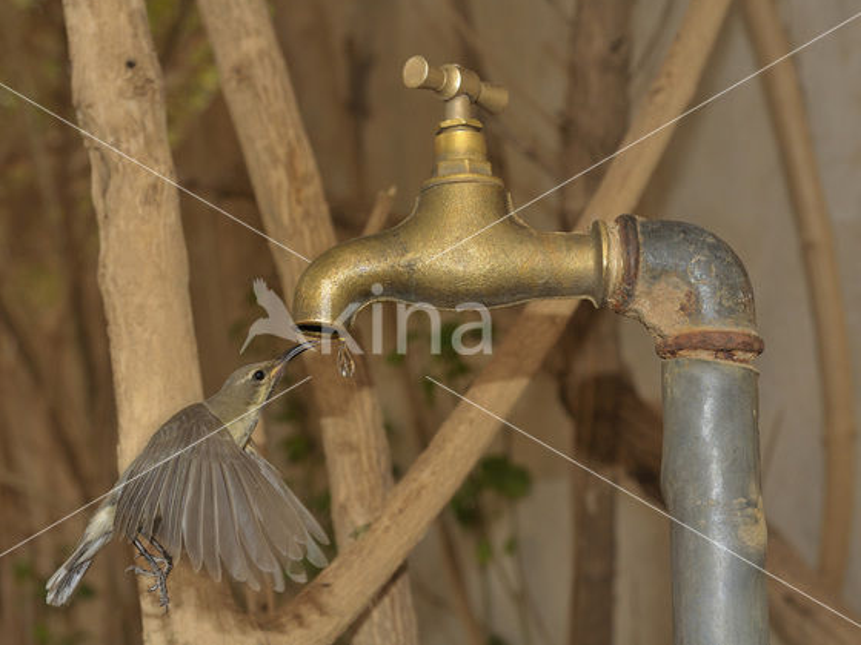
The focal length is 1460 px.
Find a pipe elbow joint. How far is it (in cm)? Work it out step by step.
Location: (684, 289)
Edges: (614, 224), (755, 355)
Span in pixels = sqrt((755 - 614)^2 + (355 - 224)^2) = 192 px
Physical span ≈ 5.1 cm
Depth = focal length * physical span / span in pixels = 1460 * 5.1 / 192 = 38.8 cm
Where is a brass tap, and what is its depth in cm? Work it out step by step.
Location: (454, 231)
Edges: (294, 310), (601, 228)
Span in pixels = sqrt((601 - 294)^2 + (310 - 228)^2) = 318 px
Physical span ≈ 8.5 cm
Depth = focal length * physical span / span in pixels = 1460 * 8.5 / 318 = 39.0 cm
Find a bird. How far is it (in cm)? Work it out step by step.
Location: (205, 498)
Edges: (54, 605), (312, 341)
Span in pixels = sqrt((312 - 54)^2 + (605 - 341)^2) = 369 px
Physical span ≈ 9.9 cm
Depth = focal length * physical span / span in pixels = 1460 * 9.9 / 369 = 39.2 cm
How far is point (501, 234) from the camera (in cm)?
38.8
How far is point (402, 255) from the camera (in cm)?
38.9
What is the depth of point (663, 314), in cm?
38.7
